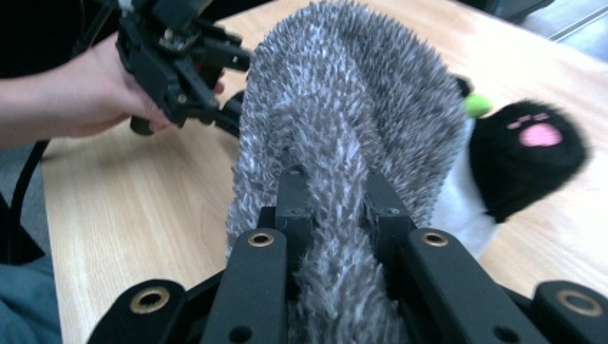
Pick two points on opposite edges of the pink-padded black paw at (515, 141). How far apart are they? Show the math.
True size ≈ 4.5 cm
Opposite edges: (498, 112), (546, 194)
Apparent size = sqrt((546 - 498)^2 + (194 - 112)^2) = 95 px
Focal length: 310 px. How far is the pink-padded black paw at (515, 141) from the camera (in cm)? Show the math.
Distance = focal length * true size / apparent size = 310 * 4.5 / 95 = 14.7 cm
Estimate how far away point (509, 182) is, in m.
0.152
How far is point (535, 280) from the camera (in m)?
0.220
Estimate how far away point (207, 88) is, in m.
0.222
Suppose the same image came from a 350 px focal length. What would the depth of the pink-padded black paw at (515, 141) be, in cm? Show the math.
Distance = focal length * true size / apparent size = 350 * 4.5 / 95 = 16.6 cm
